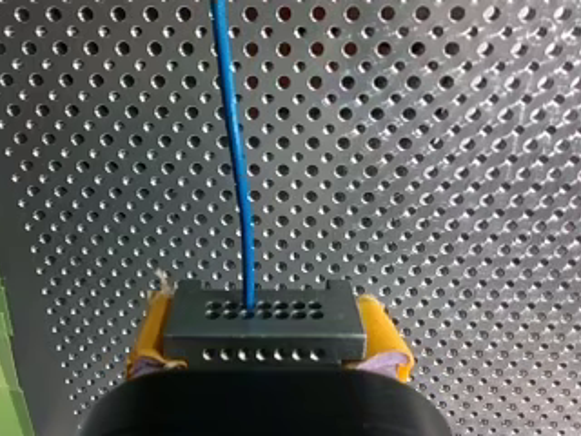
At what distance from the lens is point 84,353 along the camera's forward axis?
18.27 inches

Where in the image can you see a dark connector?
(265, 324)

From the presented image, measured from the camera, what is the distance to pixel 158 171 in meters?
0.380

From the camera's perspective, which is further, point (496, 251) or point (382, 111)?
point (496, 251)

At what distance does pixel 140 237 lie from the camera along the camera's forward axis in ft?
1.331

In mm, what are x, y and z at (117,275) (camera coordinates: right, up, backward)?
(-137, -45, -425)

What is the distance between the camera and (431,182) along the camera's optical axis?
382 millimetres

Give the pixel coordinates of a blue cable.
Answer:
(236, 155)

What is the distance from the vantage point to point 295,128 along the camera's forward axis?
366 millimetres

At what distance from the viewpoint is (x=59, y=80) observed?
349 millimetres

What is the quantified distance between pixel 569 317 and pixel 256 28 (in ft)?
1.062

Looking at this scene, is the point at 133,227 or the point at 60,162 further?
the point at 133,227

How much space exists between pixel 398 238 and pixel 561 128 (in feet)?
0.411

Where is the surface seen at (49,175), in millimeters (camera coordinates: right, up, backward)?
(-171, 30, -381)

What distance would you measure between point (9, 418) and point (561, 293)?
50.1 cm

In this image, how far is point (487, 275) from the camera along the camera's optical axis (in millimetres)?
419

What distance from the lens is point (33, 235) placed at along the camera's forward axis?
1.334ft

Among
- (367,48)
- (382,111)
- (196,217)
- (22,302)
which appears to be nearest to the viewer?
(367,48)

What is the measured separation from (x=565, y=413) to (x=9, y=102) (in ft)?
1.669
